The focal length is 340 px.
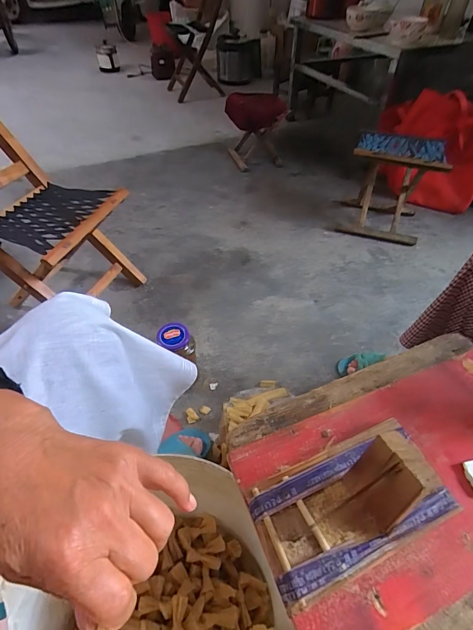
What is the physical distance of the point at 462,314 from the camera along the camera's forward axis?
0.656 meters

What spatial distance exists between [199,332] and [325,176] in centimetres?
110.4

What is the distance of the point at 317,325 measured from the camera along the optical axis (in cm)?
101.9

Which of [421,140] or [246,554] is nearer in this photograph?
[246,554]

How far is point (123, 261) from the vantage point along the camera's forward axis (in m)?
1.057

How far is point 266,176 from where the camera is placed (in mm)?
1661

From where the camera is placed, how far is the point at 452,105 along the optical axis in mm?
1332

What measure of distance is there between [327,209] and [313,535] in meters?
1.407

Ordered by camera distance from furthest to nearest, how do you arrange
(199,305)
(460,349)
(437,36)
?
1. (437,36)
2. (199,305)
3. (460,349)

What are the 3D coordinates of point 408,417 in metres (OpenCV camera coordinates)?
(0.179, 0.106, 0.355)

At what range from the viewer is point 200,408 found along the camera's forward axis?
838 millimetres

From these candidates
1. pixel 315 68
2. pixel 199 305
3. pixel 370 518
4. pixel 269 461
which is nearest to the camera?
pixel 370 518

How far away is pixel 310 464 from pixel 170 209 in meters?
1.316

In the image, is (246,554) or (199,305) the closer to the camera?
(246,554)

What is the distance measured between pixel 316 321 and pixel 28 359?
0.805 m

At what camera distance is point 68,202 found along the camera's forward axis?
2.880 feet

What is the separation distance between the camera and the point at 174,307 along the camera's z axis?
1034 millimetres

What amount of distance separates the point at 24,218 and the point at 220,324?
569mm

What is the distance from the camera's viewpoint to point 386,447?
246 millimetres

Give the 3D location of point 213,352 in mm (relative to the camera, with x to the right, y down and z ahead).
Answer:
(-64, 105, 950)

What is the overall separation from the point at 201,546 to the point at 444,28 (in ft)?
7.265

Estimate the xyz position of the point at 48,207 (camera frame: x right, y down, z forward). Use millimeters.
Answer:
(-476, -272, 864)

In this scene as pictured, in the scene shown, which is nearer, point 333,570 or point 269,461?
point 333,570
